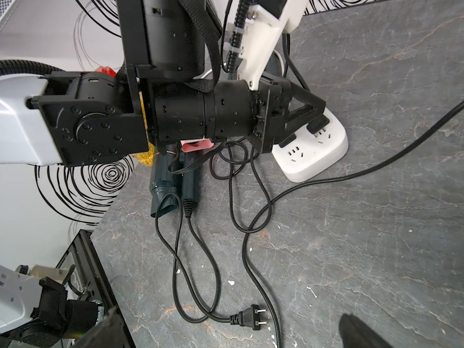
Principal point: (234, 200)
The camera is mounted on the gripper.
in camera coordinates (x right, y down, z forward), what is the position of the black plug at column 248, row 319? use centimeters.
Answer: [2.1, 14.2, 28.5]
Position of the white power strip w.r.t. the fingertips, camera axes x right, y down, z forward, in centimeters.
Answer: [11.3, -11.2, 21.8]
